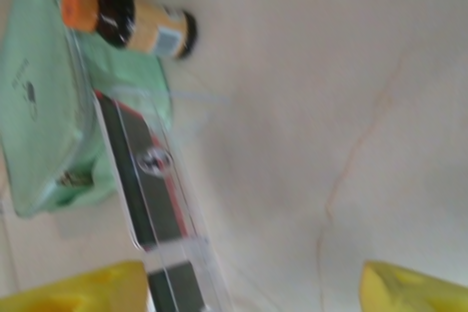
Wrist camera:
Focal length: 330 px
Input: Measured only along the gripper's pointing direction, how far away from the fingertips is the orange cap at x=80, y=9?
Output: 18.1 centimeters
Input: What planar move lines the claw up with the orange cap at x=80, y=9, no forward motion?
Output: left by 12.1 centimeters / up by 6.2 centimeters
